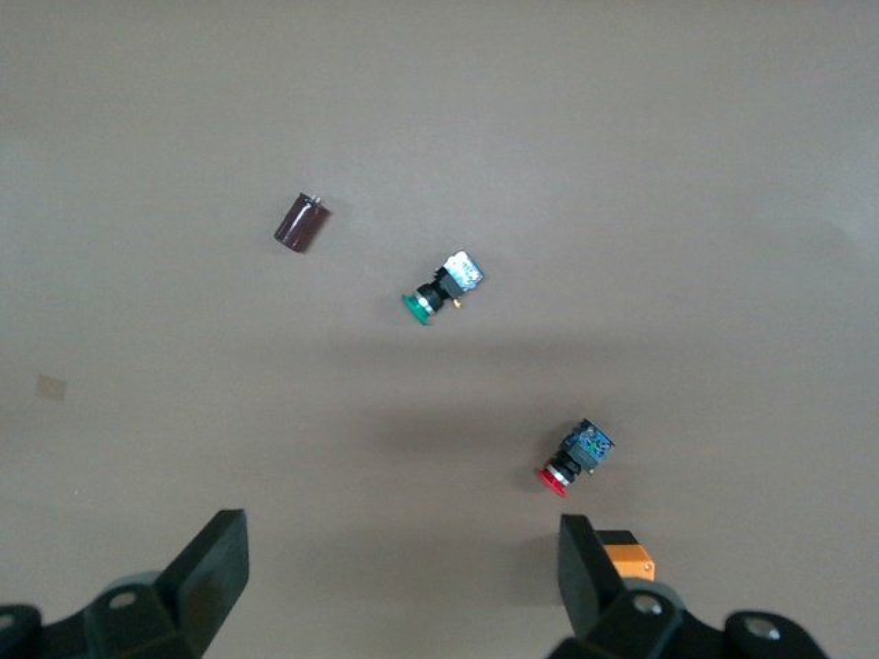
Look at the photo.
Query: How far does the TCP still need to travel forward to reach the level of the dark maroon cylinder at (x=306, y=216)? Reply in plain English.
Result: In the gripper's forward direction, the gap from the tips to the dark maroon cylinder at (x=306, y=216) measures 0.360 meters.
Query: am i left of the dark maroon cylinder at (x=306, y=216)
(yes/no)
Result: No.
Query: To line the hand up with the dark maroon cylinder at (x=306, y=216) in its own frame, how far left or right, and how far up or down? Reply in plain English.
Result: Aligning the claw with the dark maroon cylinder at (x=306, y=216) in the gripper's frame takes 0.115 meters to the left and 0.129 meters up.
